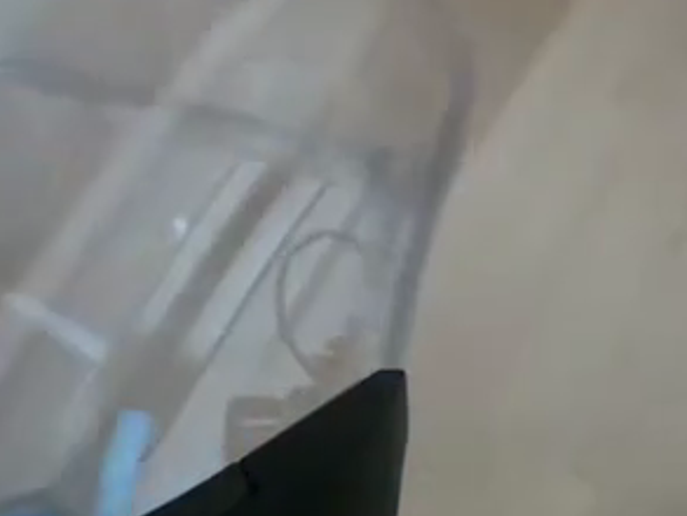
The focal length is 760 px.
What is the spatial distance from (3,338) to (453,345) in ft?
0.44

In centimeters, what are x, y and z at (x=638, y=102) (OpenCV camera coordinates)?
(10.2, -5.4, 25.1)

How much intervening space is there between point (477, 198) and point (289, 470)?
184 millimetres

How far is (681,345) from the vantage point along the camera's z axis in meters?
0.24

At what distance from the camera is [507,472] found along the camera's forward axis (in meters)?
0.23

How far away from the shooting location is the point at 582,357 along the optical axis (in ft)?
0.78

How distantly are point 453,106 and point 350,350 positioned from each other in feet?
0.29

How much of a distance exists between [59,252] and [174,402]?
57mm

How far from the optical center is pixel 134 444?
0.783ft

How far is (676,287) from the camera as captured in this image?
241 mm

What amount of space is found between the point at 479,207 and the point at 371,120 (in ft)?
0.15

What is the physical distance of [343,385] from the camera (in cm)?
23.9

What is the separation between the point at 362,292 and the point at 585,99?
0.10 m

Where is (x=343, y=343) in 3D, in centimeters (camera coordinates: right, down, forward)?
(0.1, 2.7, 24.1)

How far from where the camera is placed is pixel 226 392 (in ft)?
0.79

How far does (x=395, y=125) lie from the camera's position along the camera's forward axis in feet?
0.83

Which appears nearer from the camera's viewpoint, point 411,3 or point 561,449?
point 561,449

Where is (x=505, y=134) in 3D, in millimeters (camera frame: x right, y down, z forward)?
(55, -41, 251)

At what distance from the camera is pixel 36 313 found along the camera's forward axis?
0.25 m
